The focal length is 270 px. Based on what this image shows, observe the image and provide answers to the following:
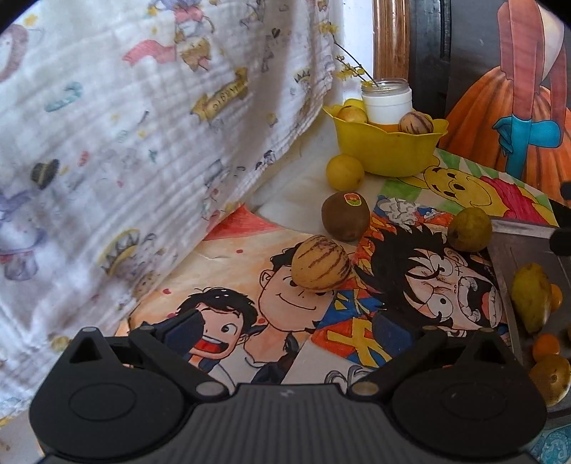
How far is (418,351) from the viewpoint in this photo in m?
0.075

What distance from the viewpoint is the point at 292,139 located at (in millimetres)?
334

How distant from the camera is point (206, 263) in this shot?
0.896 ft

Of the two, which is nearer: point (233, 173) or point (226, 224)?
point (233, 173)

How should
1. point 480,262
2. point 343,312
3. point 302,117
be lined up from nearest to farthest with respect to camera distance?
point 343,312 → point 480,262 → point 302,117

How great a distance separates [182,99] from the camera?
0.149m

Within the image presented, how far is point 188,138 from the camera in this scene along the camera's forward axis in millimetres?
169

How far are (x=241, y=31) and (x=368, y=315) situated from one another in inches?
10.64

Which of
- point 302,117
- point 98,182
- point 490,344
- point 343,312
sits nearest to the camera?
point 490,344

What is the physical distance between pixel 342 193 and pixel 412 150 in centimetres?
15.5

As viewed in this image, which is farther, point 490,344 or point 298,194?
point 298,194

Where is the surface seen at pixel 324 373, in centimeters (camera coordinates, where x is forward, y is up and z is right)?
(18.2, -9.5, 2.8)

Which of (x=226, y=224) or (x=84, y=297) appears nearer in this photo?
(x=84, y=297)

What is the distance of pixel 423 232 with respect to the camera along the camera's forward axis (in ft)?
1.007

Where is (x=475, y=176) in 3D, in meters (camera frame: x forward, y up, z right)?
(0.419, 0.144, 0.377)

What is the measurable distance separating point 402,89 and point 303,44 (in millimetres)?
159

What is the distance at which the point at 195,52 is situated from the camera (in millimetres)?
138

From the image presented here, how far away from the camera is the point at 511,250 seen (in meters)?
0.265

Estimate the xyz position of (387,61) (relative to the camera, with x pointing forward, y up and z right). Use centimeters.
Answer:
(41.4, 38.1, 20.3)

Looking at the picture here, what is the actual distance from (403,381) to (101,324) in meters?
0.186

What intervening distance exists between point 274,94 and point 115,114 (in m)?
0.213

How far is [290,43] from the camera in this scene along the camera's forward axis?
0.260 m

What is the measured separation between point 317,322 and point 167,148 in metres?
0.182
